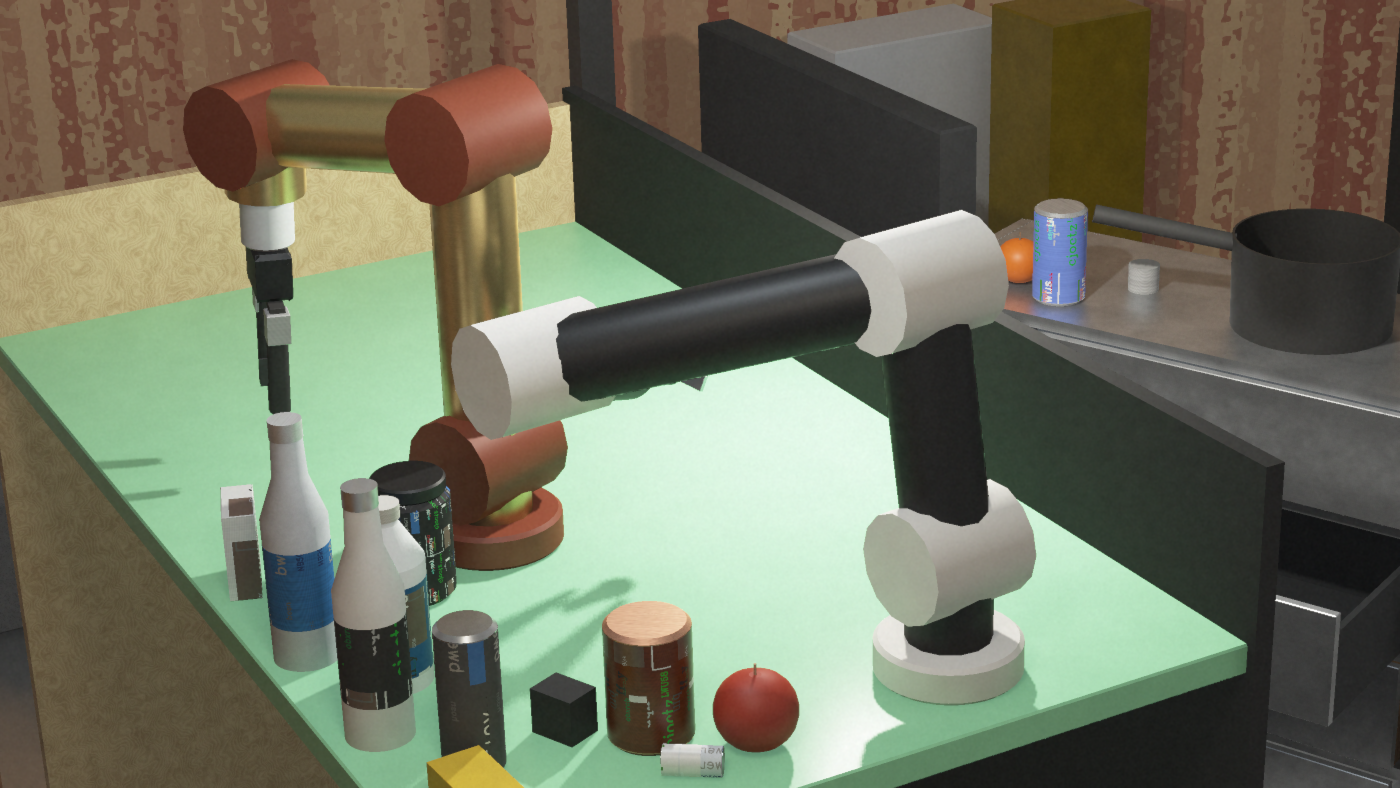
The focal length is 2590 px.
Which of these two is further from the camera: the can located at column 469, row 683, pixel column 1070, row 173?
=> pixel column 1070, row 173
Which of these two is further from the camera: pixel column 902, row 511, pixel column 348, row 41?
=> pixel column 348, row 41
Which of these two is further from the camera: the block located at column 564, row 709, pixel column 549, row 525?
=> pixel column 549, row 525
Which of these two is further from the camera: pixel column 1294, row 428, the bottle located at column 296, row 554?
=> pixel column 1294, row 428
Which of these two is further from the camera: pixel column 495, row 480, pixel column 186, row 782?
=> pixel column 186, row 782
